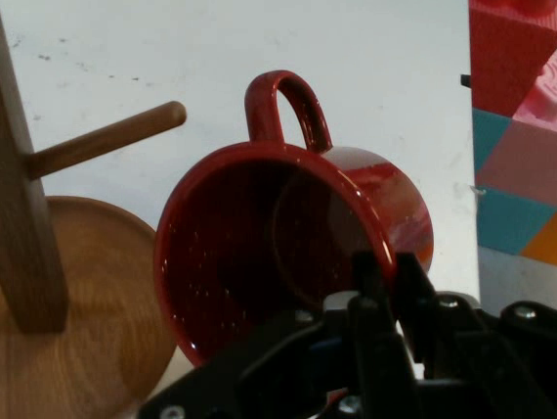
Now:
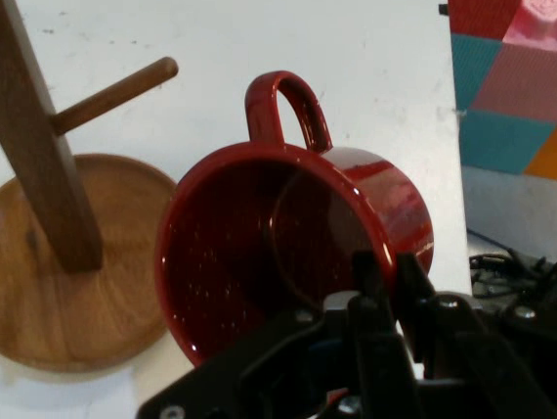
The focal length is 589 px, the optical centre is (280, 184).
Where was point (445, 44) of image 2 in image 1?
[465, 117]
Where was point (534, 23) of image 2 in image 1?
[545, 104]
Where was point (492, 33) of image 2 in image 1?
[503, 110]
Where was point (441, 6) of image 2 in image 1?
[463, 77]
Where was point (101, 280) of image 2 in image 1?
[61, 346]
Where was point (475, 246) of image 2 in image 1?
hidden
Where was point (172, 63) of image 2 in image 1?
[180, 109]
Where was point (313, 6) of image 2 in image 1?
[329, 62]
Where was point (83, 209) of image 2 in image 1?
[51, 263]
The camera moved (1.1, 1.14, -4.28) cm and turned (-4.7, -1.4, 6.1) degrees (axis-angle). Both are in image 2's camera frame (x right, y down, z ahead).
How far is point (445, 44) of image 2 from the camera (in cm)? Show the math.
In image 1: (465, 117)
Lens distortion: small
With the camera's turn undone = (465, 117) rotated by (4.7, 1.4, -6.1) degrees = (473, 46)
Disparity in x = 473 - 445 = 28 px
Pixels from centre = 473 - 280 = 193 px
Depth = (focal length * move right - pixels from centre * move ahead) / disparity = (589 * 1.1 - 193 * (-4.28)) / 28 = (647.9 - (-826.04)) / 28 = 1473.94 / 28 = 52.6 cm
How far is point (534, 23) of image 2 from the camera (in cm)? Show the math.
In image 1: (545, 104)
Lens distortion: small
With the camera's turn undone = (545, 104) rotated by (4.7, 1.4, -6.1) degrees = (554, 24)
Disparity in x = 554 - 534 = 20 px
Pixels from centre = 554 - 280 = 274 px
Depth = (focal length * move right - pixels from centre * move ahead) / disparity = (589 * 1.1 - 274 * (-4.28)) / 20 = (647.9 - (-1172.72)) / 20 = 1820.62 / 20 = 91.0 cm
